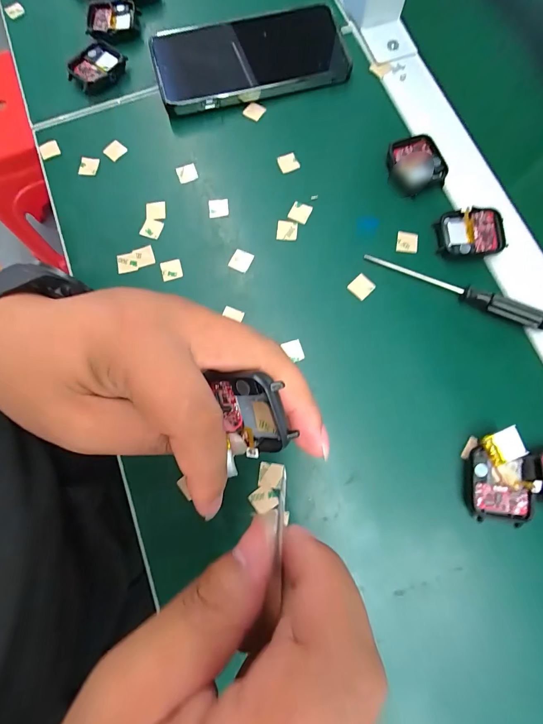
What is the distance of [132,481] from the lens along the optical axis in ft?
0.723

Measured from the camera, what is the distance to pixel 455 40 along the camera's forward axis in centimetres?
106.3

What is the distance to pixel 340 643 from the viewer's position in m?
0.076

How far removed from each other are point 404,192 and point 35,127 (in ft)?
1.047

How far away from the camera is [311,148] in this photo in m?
0.280

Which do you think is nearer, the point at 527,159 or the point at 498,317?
the point at 498,317

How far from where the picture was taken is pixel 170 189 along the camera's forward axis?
27.3 centimetres

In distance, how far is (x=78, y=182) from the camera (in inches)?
10.85

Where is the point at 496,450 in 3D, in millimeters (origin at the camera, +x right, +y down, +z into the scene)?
(140, 55, 207)

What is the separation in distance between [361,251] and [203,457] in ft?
0.648

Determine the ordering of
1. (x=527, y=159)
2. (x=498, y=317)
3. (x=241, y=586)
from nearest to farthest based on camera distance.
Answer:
(x=241, y=586)
(x=498, y=317)
(x=527, y=159)

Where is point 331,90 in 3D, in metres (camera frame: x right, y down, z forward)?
(0.052, -0.235, 0.289)

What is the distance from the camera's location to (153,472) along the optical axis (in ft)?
0.720

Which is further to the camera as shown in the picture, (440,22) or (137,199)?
(440,22)

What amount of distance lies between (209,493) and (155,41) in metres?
0.379

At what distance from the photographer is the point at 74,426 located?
5.03 inches

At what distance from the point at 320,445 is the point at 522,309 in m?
0.185

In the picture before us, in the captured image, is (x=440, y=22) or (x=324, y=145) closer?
(x=324, y=145)

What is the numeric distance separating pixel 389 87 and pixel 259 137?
0.125 m

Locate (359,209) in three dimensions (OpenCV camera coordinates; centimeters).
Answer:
(6.9, -12.0, 26.1)

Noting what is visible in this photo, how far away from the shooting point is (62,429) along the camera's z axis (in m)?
0.130

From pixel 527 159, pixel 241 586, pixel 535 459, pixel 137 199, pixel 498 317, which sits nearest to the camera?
pixel 241 586

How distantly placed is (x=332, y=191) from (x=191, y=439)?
0.236m
